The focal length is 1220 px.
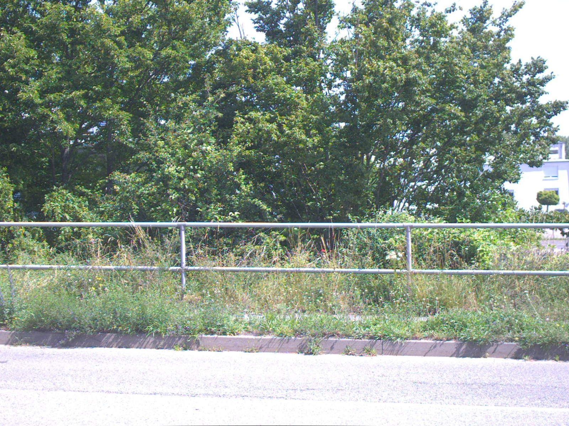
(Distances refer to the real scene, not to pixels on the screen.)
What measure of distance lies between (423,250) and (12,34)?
23.5 feet

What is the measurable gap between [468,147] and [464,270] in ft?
13.0

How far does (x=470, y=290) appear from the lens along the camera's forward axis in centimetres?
1552

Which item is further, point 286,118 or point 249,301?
point 286,118

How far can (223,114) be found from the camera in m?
17.7

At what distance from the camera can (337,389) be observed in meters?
10.1

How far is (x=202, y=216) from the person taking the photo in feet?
58.3

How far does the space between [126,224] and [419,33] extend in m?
6.03

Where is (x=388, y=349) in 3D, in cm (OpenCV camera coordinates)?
(108, 140, 1262)

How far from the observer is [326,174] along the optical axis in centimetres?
1826

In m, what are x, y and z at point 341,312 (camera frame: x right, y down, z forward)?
(0.73, 1.27, 15.67)

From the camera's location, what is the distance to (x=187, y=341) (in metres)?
13.1

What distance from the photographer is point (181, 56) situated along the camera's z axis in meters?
19.7

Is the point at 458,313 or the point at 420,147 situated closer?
the point at 458,313

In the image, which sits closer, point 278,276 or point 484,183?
point 278,276

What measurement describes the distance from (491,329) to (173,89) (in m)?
9.68

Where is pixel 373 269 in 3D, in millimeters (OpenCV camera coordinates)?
(1187, 745, 16300)

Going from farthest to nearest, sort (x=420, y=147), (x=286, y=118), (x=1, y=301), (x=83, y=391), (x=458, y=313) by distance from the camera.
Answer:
(x=420, y=147) > (x=286, y=118) > (x=1, y=301) > (x=458, y=313) > (x=83, y=391)

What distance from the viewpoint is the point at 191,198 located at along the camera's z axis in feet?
58.5

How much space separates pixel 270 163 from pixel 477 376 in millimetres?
8786

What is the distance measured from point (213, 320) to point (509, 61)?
315 inches

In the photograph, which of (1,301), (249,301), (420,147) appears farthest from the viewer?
(420,147)

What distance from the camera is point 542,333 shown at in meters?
12.6
